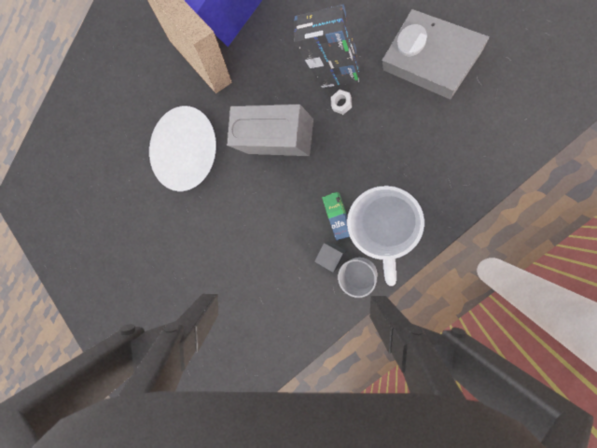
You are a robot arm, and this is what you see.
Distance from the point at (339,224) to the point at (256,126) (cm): 17.9 cm
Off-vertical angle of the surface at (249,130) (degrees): 90°
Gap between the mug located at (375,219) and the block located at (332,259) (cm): 3.5 cm
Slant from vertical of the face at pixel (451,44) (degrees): 90°
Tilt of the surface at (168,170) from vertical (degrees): 63°
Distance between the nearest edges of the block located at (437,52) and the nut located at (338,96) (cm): 5.3 cm
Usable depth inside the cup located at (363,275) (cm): 3.3 cm
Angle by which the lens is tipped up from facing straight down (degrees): 21°
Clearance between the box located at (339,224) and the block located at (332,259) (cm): 0.9 cm
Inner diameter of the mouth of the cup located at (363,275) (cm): 4.6 cm
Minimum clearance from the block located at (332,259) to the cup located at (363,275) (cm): 0.7 cm
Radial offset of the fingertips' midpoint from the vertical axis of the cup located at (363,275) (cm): 3.9 cm
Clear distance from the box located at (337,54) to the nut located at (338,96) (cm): 1.3 cm
